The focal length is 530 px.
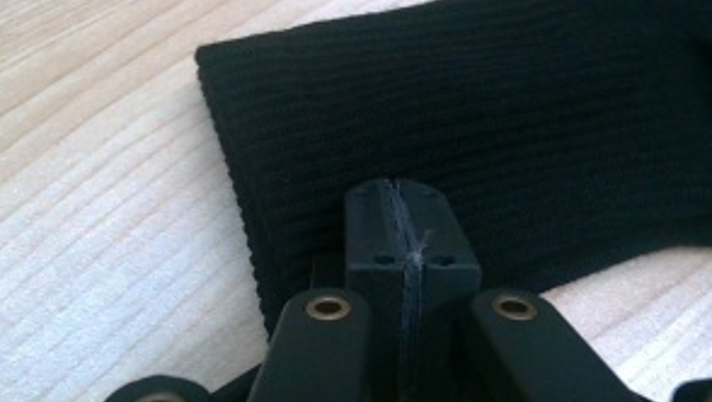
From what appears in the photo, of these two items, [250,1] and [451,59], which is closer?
[451,59]

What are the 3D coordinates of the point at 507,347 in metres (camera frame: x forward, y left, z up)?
(0.063, -0.018, -0.018)

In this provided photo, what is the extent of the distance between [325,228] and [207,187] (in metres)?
0.038

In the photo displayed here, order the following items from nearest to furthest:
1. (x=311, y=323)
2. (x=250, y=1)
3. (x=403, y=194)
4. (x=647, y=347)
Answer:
1. (x=311, y=323)
2. (x=403, y=194)
3. (x=647, y=347)
4. (x=250, y=1)

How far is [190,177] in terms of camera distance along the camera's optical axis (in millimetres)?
122

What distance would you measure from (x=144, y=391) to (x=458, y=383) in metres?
0.043

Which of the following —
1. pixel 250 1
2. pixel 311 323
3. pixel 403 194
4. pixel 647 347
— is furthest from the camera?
pixel 250 1

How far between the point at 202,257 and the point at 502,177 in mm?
66

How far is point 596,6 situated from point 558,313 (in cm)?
10.6

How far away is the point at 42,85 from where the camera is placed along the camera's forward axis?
0.130 metres

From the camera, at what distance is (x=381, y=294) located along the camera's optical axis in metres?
0.074

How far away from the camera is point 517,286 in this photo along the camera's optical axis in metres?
0.100

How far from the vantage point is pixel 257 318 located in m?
0.107

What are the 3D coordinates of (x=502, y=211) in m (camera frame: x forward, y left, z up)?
(0.104, -0.029, -0.002)

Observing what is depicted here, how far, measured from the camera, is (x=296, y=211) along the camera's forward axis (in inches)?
3.87

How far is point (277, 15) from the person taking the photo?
144 millimetres

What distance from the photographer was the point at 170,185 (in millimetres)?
121

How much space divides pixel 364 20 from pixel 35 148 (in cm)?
8.5

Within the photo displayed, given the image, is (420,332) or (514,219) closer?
(420,332)

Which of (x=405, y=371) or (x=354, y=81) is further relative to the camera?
(x=354, y=81)

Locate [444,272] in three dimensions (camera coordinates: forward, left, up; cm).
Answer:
(7.3, -1.2, -1.0)

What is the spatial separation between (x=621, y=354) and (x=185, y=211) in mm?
100

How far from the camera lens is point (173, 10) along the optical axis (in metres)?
0.142
